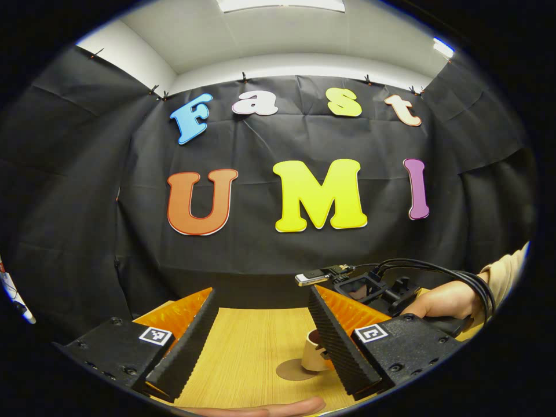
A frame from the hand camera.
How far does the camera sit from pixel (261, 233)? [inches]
roughly 24 in
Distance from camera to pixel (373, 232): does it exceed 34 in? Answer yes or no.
no
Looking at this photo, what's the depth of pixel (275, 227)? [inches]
roughly 25 in
